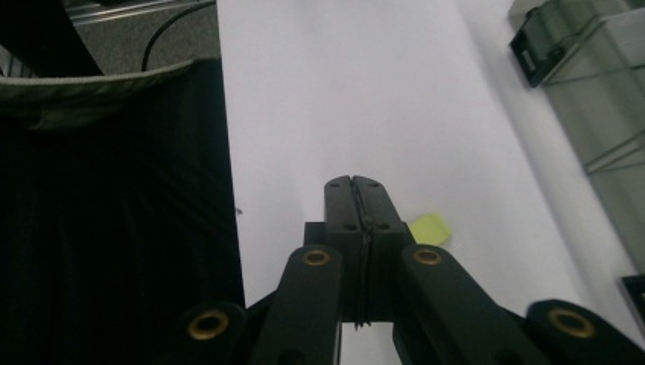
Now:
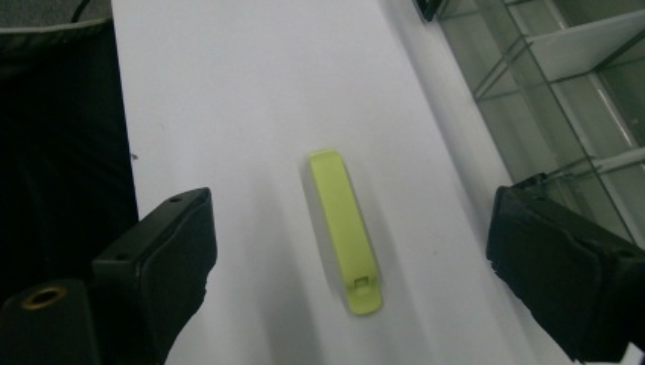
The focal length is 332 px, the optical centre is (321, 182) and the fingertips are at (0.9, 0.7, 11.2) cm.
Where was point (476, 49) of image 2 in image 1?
[591, 124]
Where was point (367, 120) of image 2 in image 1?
[468, 188]
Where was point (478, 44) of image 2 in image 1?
[593, 121]
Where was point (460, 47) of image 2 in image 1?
[568, 118]
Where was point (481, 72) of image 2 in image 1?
[597, 148]
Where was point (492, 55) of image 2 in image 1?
[614, 134]
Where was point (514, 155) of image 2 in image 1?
[635, 239]
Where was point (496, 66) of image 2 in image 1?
[620, 146]
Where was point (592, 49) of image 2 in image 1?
out of view
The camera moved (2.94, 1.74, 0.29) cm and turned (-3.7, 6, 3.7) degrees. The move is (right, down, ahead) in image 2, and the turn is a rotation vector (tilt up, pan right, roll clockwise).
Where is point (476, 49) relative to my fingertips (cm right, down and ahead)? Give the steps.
Same point in image 1: (591, 124)
Lens distortion: small
With the camera's turn undone = (591, 124) rotated by (3.7, -6, -3.7) degrees = (536, 91)
Shift in x = 536 - 476 = 60 px
Pixels from centre = 536 - 321 = 215 px
Depth = (focal length * move right - pixels from centre * move ahead) / shift = (332 * 2.94 - 215 * 0.29) / 60 = (976.08 - 62.35) / 60 = 913.73 / 60 = 15.2 cm
Right of the camera ≈ 7.2 cm
Down from the camera ≈ -6.2 cm
Offset = (right, down, depth) - fingertips = (7.2, -6.2, 15.2) - (0.9, 0.7, 11.2) = (6.3, -6.9, 4.0) cm
Between the fingers? no
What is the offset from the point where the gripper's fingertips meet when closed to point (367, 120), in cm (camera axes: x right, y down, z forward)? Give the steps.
Same point in image 1: (468, 188)
Lens distortion: small
With the camera's turn undone = (468, 188) rotated by (3.7, -6, -3.7) degrees = (428, 159)
Shift in x = 428 - 367 = 61 px
Pixels from centre = 428 - 321 = 107 px
Depth = (focal length * move right - pixels from centre * move ahead) / shift = (332 * 2.94 - 107 * 0.29) / 61 = (976.08 - 31.03) / 61 = 945.05 / 61 = 15.5 cm
Right of the camera = (x - centre x) * depth / focal length = (367 - 321) * 15.5 / 332 = 2.1 cm
Down from the camera = (y - centre y) * depth / focal length = (120 - 182) * 15.5 / 332 = -2.9 cm
Offset = (right, down, depth) - fingertips = (2.1, -2.9, 15.5) - (0.9, 0.7, 11.2) = (1.2, -3.6, 4.3) cm
Between the fingers? no
